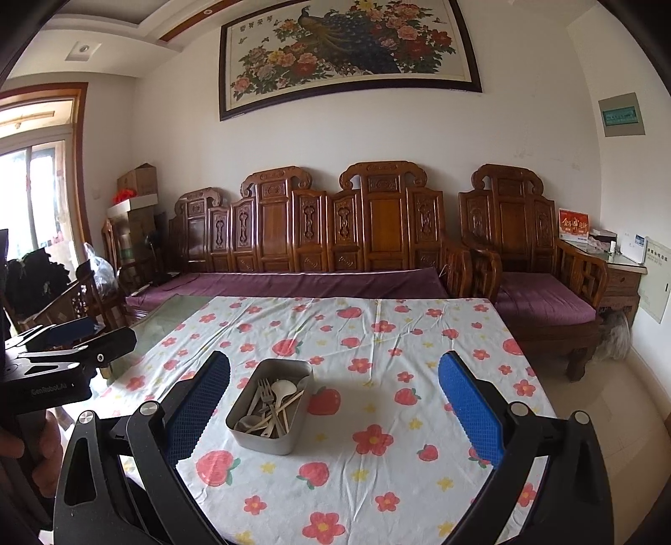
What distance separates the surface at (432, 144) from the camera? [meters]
Maybe 1.306 m.
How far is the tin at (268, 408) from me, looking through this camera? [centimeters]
45.7 cm or so.
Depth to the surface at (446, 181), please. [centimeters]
I'd estimate 136.5 cm.
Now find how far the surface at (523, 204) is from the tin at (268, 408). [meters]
Close to 1.654 m.
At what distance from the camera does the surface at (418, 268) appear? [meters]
Somewhere near 1.452 m.
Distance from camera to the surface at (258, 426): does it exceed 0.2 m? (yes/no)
Yes.
